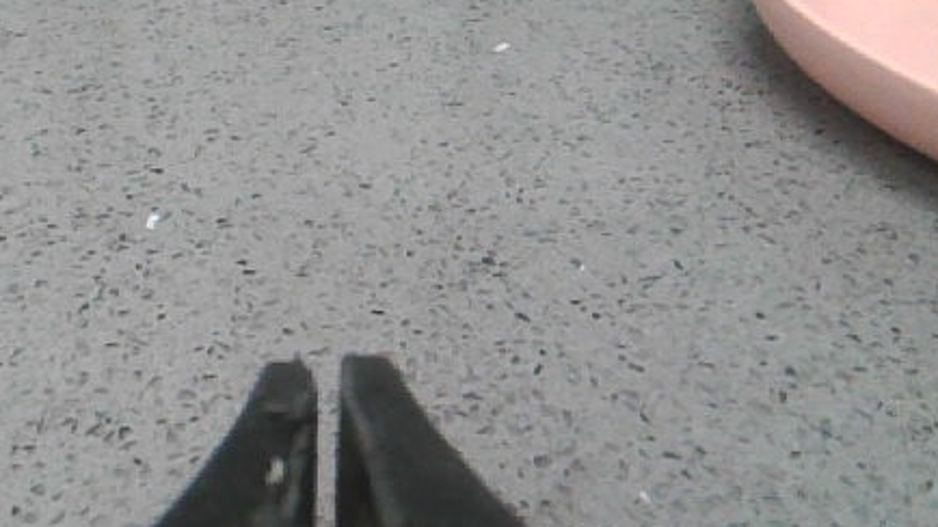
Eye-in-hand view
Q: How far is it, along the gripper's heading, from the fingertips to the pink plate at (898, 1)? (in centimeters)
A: Around 21.6 cm forward.
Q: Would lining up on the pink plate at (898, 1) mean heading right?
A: yes
